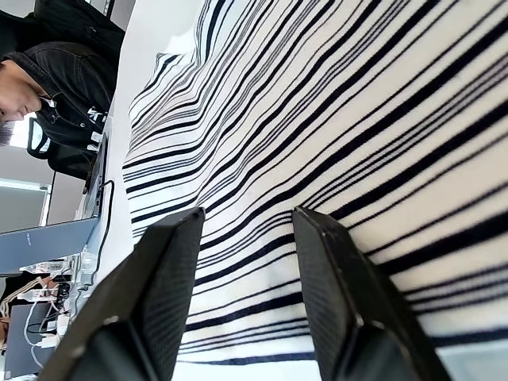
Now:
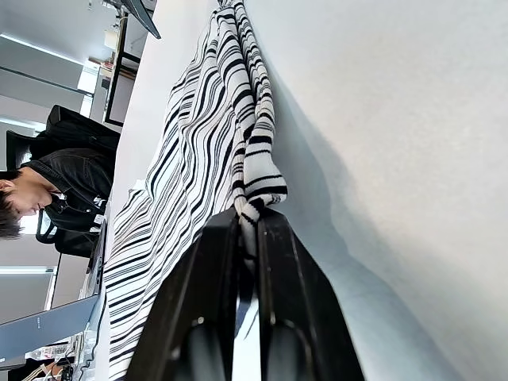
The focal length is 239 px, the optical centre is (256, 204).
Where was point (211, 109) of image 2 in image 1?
out of view
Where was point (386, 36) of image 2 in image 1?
out of view
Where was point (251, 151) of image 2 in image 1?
out of view
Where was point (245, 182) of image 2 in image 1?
out of view
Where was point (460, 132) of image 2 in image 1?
out of view
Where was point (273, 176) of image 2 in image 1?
out of view
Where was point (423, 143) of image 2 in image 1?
out of view
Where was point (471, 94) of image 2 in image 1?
out of view
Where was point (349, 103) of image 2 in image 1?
out of view
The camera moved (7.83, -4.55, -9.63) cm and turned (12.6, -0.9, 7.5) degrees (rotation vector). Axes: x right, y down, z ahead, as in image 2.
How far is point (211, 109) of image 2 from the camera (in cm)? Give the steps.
Match in image 1: out of view, so can't triangulate
Depth ≈ 17.6 cm
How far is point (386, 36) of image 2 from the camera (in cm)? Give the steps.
Match in image 1: out of view, so can't triangulate
Depth ≈ 8.8 cm
